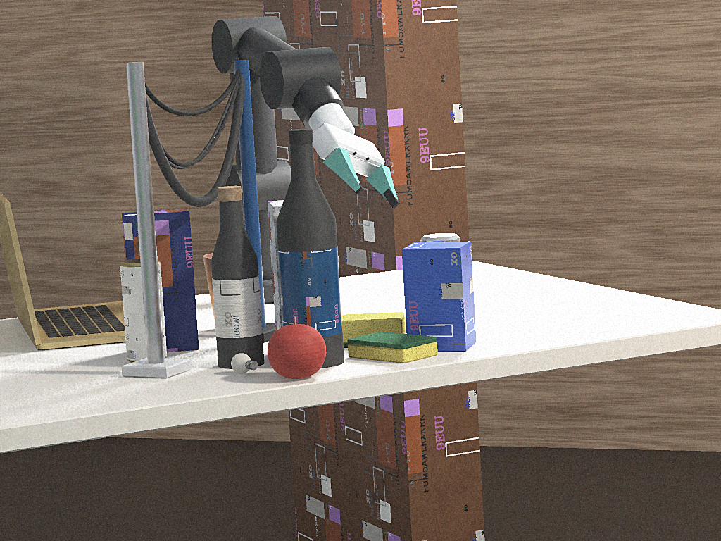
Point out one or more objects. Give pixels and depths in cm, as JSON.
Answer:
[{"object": "box", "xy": [440, 293], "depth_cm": 293.0}, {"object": "bulb", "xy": [243, 363], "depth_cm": 285.3}]

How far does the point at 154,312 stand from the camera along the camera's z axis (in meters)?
2.882

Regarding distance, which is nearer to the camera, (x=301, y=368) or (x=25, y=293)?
(x=301, y=368)

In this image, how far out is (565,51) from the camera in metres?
6.328

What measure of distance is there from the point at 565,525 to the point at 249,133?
9.013ft

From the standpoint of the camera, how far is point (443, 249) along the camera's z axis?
2.921 metres

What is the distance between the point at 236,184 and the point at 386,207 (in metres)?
1.446

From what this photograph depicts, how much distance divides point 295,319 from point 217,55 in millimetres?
756

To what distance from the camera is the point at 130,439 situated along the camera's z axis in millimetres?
6968

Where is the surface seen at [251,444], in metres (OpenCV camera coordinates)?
(-0.329, 0.521, 6.803)

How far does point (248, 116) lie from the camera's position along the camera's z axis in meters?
3.083

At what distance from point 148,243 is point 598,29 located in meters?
3.595

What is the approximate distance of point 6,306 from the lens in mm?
7087

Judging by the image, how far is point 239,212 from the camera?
2.897m

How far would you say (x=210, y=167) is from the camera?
266.42 inches

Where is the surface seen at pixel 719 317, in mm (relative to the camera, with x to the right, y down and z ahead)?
(489, 64, 3081)

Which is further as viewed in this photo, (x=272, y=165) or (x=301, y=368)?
(x=272, y=165)

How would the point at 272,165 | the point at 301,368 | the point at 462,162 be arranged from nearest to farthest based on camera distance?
the point at 301,368 < the point at 272,165 < the point at 462,162
